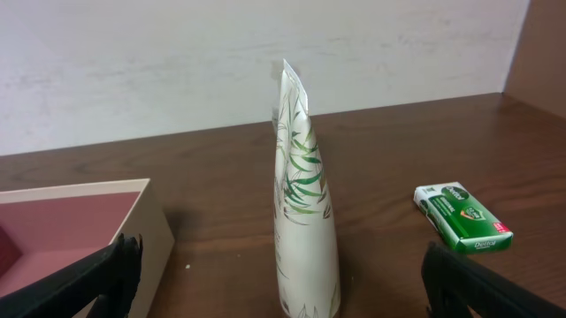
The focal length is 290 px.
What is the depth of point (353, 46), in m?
0.54
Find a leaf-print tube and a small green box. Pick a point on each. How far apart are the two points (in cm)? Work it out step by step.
Leaf-print tube: pixel (305, 242), depth ~ 17.9 cm
Small green box: pixel (472, 230), depth ~ 27.4 cm
Difference in the image plane ~ 17.1 cm
Depth difference = 27.4 - 17.9 = 9.5 cm
Straight-line distance = sqrt(difference in the image plane**2 + depth difference**2) = sqrt(17.1**2 + 9.5**2) = 19.6 cm
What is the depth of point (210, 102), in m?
0.57
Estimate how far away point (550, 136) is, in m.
0.45
